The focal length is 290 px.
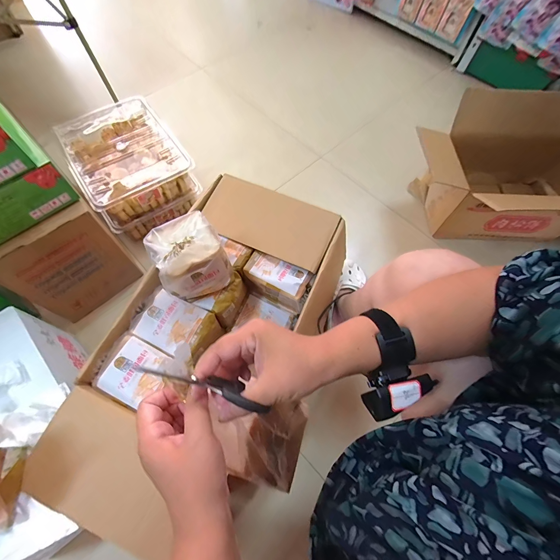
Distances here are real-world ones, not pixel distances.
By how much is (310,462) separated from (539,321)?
2.176 feet

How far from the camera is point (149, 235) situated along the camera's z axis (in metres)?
0.579

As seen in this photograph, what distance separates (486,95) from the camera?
869 millimetres

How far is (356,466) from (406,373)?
0.661 ft

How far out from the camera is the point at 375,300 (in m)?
0.485

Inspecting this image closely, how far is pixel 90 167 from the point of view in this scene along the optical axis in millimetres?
926

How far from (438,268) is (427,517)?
0.279 meters

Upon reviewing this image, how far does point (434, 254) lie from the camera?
0.416 meters

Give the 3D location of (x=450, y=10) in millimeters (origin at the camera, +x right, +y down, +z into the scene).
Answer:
(691, -1094, 1196)

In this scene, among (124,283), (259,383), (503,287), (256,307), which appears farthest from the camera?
(124,283)

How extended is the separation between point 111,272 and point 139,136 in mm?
456

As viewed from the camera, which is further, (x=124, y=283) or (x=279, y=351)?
(x=124, y=283)

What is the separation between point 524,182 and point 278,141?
1009 millimetres

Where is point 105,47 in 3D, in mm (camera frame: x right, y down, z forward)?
(-940, -1249, 1583)

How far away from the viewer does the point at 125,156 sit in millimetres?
923

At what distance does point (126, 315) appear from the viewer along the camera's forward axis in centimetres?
66.6

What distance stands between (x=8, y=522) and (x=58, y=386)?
0.713 ft

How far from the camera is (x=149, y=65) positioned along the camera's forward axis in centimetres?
150.0

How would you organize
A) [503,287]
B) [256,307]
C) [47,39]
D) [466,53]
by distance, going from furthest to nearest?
[47,39] > [466,53] > [256,307] > [503,287]

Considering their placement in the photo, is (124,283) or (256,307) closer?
(256,307)

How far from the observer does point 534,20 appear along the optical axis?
1.051m

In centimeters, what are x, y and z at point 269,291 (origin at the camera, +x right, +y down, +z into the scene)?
(-2.5, 2.8, 72.8)

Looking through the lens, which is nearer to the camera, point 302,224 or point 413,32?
point 302,224
